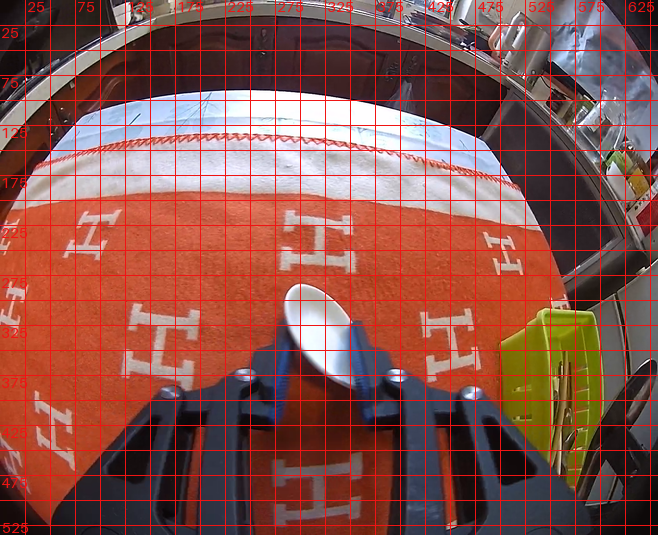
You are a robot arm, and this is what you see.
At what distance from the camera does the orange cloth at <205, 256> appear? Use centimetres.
14.1
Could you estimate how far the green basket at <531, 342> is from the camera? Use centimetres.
11.3
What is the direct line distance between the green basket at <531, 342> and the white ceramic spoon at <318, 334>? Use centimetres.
13.5
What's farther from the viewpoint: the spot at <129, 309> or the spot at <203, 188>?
spot at <203, 188>
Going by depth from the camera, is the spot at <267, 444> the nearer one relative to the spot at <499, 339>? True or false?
true
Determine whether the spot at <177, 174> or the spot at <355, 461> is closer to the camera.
spot at <355, 461>
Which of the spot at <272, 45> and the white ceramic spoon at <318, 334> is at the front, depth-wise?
white ceramic spoon at <318, 334>
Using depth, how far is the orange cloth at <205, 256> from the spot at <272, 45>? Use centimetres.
66.9
